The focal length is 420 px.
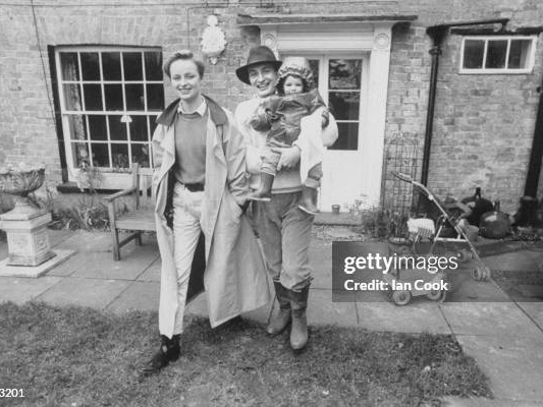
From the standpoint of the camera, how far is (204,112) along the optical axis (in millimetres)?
2888

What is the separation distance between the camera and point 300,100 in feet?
8.96

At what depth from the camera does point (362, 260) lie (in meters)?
4.88

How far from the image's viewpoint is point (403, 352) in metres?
3.08

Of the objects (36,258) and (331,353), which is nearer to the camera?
(331,353)

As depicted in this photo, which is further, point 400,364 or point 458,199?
point 458,199

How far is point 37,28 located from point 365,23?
4.67 meters

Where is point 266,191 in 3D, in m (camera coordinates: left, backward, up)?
(0.03, -2.83, 0.08)

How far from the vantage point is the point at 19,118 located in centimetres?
653

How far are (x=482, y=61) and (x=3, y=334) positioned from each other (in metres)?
6.34

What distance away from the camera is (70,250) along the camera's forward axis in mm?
5290

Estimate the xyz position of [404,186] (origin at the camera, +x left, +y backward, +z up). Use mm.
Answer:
(-1959, -6198, 247)

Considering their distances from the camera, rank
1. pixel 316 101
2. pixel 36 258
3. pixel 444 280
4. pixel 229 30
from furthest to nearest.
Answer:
pixel 229 30 > pixel 36 258 > pixel 444 280 > pixel 316 101

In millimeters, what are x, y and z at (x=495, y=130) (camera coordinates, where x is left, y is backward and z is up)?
(-3178, -5973, 1033)

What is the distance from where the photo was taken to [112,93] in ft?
21.5

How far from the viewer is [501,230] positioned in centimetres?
568

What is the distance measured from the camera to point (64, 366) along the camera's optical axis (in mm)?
2979

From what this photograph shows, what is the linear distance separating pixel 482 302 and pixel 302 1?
439cm

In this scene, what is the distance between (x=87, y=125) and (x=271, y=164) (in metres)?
4.99

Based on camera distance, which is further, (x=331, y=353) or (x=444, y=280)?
(x=444, y=280)

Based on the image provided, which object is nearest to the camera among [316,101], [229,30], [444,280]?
[316,101]

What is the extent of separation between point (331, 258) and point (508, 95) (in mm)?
3443

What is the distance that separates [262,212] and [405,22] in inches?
159
